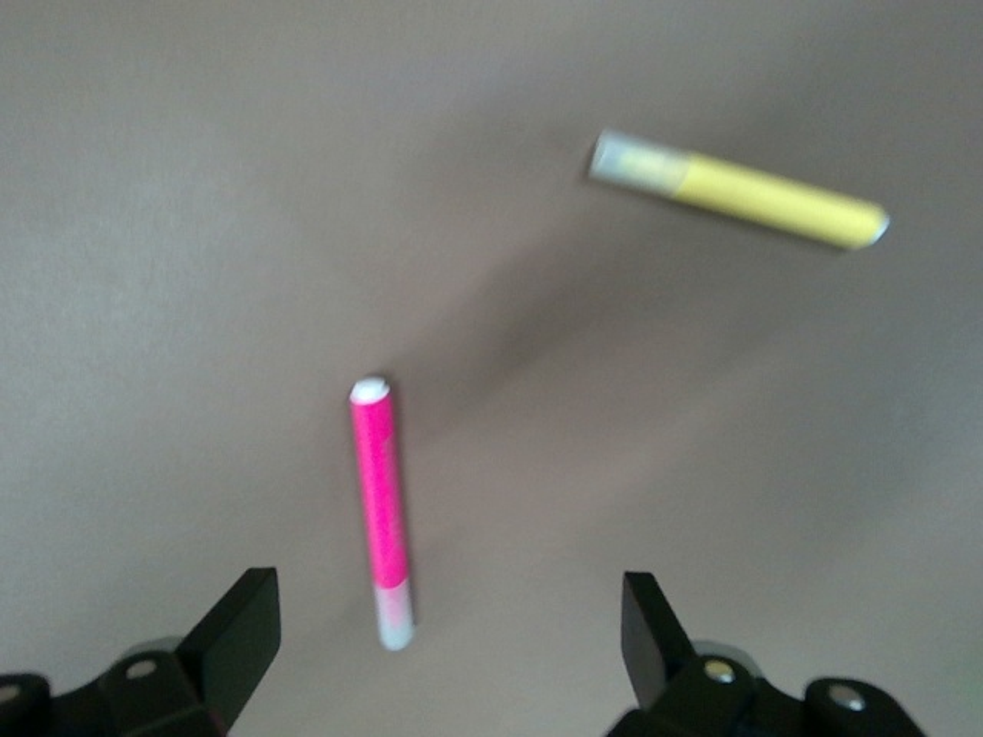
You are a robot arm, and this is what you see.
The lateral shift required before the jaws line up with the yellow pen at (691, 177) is 9.0 cm right.
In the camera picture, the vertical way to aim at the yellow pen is up.
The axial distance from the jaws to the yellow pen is 8.7 cm.
